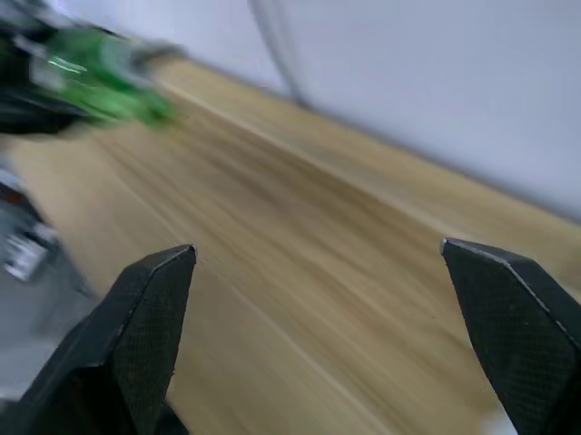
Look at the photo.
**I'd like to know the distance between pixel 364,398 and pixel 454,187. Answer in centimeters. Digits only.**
17.8

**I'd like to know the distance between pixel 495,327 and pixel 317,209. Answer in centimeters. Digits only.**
24.9

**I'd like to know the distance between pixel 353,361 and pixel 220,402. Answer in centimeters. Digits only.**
10.7

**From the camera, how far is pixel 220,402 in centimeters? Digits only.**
26.9

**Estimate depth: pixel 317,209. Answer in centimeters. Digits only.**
32.3

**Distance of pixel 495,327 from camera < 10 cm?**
yes

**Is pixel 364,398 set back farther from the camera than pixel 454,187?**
no

